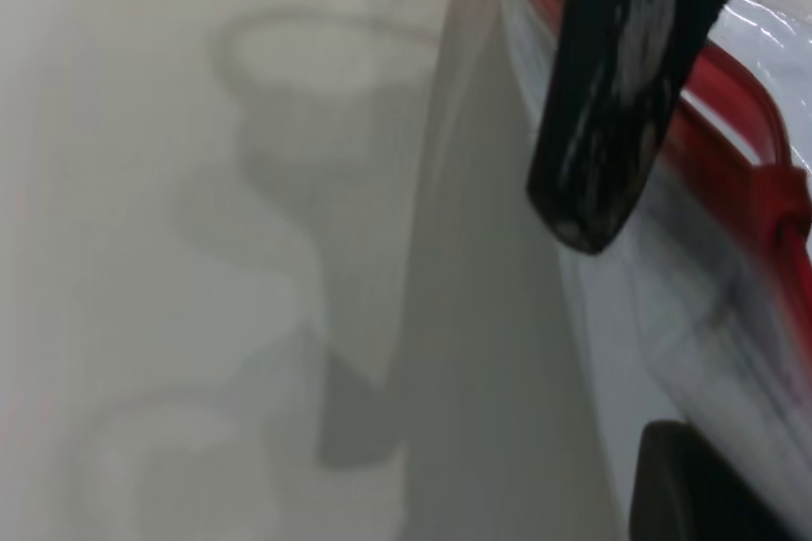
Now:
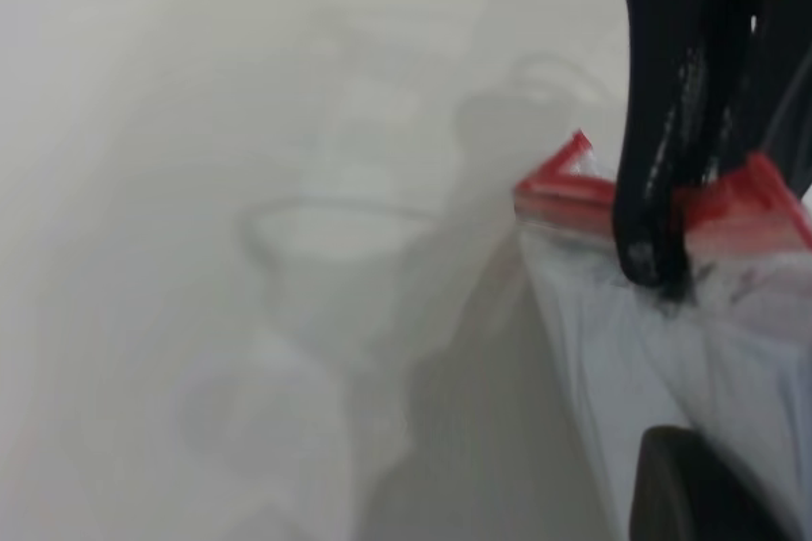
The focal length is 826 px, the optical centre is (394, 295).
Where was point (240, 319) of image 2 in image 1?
[176, 93]
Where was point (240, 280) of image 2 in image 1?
[174, 46]
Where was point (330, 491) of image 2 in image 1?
[285, 286]
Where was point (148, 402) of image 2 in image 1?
[70, 188]
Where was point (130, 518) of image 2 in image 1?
[57, 317]
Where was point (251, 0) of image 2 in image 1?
out of view
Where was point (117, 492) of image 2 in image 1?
[40, 289]
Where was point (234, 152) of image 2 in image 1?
out of view
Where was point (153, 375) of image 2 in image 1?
[75, 157]
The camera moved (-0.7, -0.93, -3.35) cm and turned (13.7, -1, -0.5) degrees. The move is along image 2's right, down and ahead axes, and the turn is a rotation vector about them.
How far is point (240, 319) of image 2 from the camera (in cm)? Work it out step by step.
Same point in image 1: (176, 93)
Lens distortion: small
With the camera's turn undone = (176, 93) rotated by (-13.7, 1, 0.5) degrees = (198, 293)
Disparity in x = 198 - 240 = -42 px
Pixels from centre = 198 - 394 = -196 px
Depth = (focal length * move right - pixels from centre * move ahead) / disparity = (826 * (-0.7) - (-196) * (-3.35)) / (-42) = (-578.2 - 656.6) / (-42) = -1234.8 / (-42) = 29.4 cm
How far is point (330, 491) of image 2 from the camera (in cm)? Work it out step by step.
Same point in image 1: (285, 286)
Lens distortion: small
With the camera's turn undone = (285, 286) rotated by (-13.7, 1, 0.5) degrees = (296, 486)
Disparity in x = 296 - 330 = -34 px
Pixels from centre = 296 - 394 = -98 px
Depth = (focal length * move right - pixels from centre * move ahead) / disparity = (826 * (-0.7) - (-98) * (-3.35)) / (-34) = (-578.2 - 328.3) / (-34) = -906.5 / (-34) = 26.7 cm
